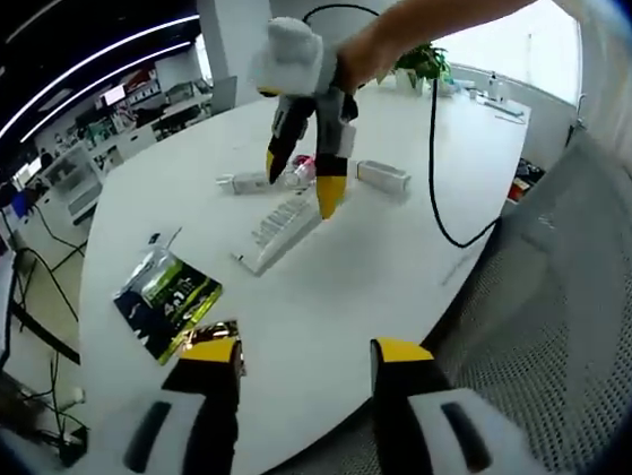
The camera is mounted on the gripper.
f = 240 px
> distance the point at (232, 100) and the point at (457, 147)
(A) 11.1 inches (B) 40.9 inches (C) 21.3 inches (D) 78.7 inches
D
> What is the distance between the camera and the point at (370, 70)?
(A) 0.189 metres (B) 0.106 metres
A
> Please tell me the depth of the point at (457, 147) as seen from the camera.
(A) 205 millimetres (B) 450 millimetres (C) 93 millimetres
B
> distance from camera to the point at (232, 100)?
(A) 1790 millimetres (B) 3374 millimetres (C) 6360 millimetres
A
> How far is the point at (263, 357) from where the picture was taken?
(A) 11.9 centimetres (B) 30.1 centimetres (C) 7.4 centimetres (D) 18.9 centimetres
D
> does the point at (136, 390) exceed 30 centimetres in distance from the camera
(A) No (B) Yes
A
